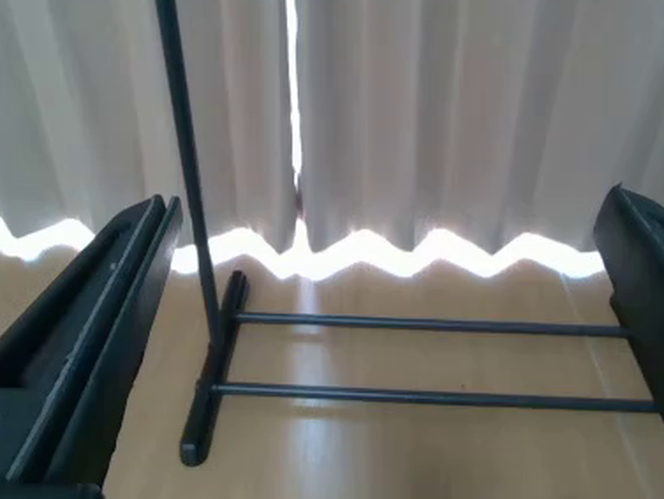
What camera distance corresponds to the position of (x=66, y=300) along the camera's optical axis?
0.154m

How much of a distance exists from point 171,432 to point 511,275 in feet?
2.241

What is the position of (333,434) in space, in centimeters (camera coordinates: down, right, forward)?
(27.3, 0.1, 85.5)

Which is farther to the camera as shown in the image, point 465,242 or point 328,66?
point 465,242

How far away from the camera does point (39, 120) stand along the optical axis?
1063mm

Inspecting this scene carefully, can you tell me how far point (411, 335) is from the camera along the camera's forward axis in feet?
3.284

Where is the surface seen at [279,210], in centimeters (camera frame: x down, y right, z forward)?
(-7.6, -10.4, 109.9)

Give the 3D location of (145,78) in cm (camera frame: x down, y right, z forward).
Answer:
(-29.5, -32.2, 97.9)

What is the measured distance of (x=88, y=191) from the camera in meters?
1.138

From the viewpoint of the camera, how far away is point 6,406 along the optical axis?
0.402 ft

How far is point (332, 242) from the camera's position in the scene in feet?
3.767

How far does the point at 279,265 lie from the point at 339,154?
258mm

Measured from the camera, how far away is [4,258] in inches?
46.12

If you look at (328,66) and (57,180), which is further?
(57,180)

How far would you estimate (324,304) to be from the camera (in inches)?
42.34

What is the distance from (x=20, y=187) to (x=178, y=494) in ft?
2.303

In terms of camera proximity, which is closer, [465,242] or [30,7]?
[30,7]

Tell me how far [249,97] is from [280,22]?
150 millimetres

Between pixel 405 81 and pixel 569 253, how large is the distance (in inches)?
19.25

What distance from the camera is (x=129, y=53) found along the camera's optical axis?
0.965 meters

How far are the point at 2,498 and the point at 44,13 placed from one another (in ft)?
3.323
